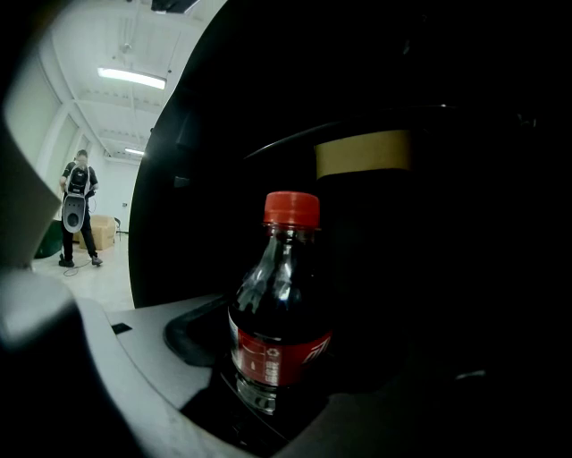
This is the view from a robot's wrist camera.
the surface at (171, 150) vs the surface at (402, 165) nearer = surface at (402, 165)
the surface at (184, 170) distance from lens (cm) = 15.4
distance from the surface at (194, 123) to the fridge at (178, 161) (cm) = 6.3
